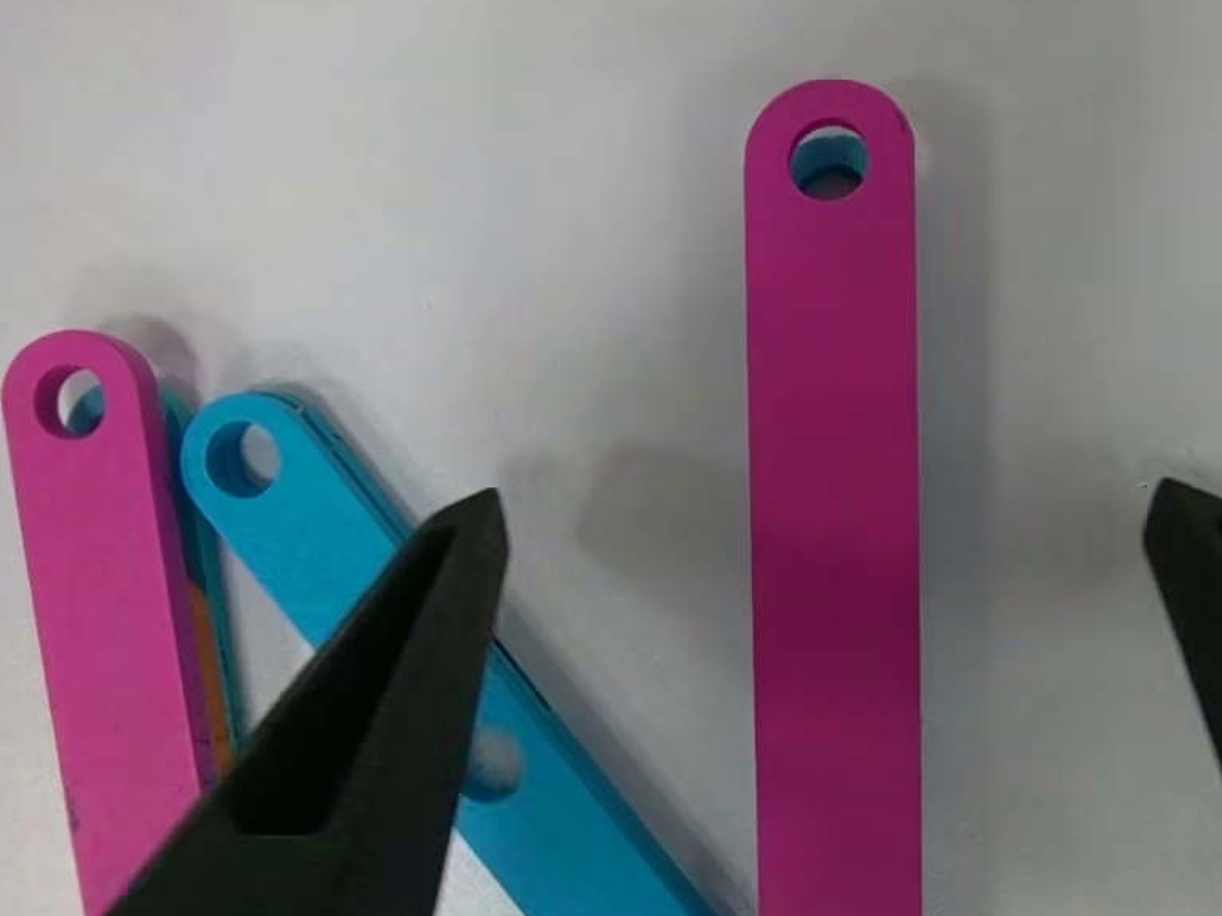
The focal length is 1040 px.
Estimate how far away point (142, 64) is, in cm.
14.0
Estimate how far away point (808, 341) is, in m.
0.119
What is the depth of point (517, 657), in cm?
13.8
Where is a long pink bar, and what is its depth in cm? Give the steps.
Position in the image: (827, 246)
Opposite edges: (753, 597), (918, 595)
Apparent size = sqrt((918 - 753)**2 + (597 - 595)**2) = 165 px
Real size ~ 1.9 cm
Depth = focal length * real size / apparent size = 1040 * 1.9 / 165 = 12.0 cm
